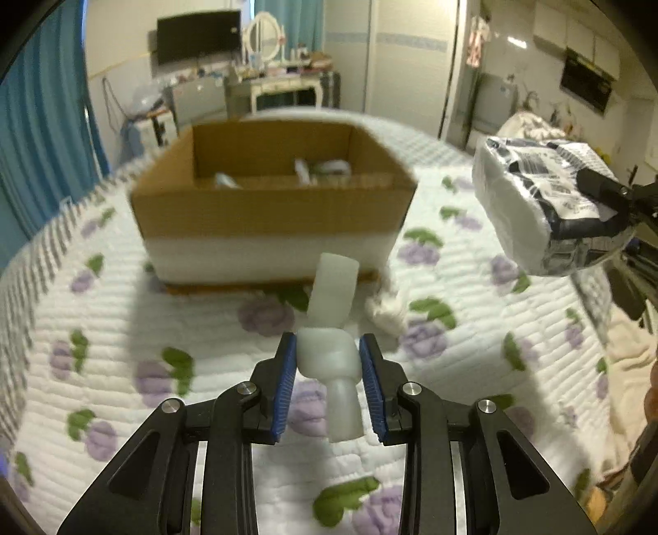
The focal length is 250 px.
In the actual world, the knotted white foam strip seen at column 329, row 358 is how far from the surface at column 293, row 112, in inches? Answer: 27.7 inches
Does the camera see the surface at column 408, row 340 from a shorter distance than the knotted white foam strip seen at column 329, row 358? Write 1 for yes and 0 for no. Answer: 0
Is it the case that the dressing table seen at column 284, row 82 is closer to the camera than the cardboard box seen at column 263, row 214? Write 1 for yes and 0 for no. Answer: 0
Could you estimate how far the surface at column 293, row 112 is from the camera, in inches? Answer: 23.8 inches
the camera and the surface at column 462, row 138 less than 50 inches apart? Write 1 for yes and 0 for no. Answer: 0
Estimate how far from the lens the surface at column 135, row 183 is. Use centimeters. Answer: 13.8 centimeters
